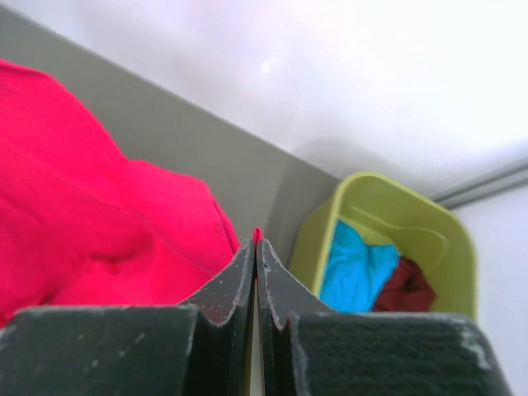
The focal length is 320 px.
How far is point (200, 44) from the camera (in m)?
0.49
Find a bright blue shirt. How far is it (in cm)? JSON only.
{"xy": [355, 268], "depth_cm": 53.9}
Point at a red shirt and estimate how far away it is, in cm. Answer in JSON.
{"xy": [83, 198], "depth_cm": 24.6}
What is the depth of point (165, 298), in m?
0.27
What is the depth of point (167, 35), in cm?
49.6
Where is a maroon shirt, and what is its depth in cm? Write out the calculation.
Location: (404, 285)
Endpoints: (386, 282), (430, 307)
Size in the image = sqrt((430 - 386)^2 + (307 - 282)^2) = 51 px
Actual size: about 8.3 cm
Depth = focal length * actual size / size in the image = 320 * 8.3 / 51 = 52.1 cm
